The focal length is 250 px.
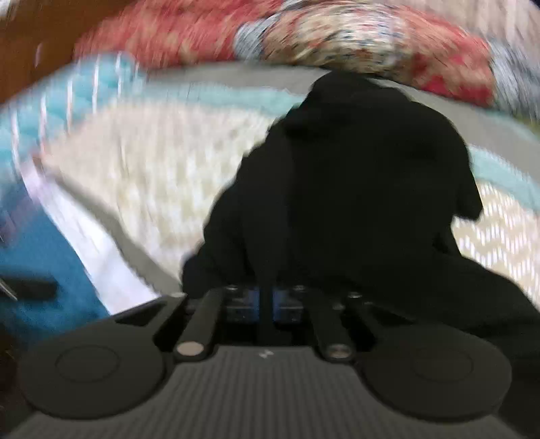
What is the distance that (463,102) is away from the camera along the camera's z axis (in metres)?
0.391

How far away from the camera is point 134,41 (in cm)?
65.7

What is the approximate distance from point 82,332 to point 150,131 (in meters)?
0.488

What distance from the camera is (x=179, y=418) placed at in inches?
1.29

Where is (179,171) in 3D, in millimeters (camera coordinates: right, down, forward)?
(-125, -65, 351)

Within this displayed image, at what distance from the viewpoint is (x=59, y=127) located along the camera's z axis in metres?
0.483

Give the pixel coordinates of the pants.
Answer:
(354, 186)

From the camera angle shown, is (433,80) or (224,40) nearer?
(433,80)

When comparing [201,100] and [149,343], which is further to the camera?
[201,100]

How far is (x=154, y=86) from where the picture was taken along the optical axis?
674mm

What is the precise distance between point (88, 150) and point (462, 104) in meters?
0.844

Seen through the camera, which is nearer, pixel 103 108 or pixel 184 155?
pixel 184 155

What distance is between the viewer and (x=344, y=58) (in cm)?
46.9

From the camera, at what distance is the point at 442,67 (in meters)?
0.377

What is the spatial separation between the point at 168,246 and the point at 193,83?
0.548 metres

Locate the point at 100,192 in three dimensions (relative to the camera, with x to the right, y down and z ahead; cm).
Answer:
(-25.8, -3.6, 33.4)

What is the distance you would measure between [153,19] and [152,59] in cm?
29.7

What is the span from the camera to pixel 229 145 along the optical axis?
399 millimetres
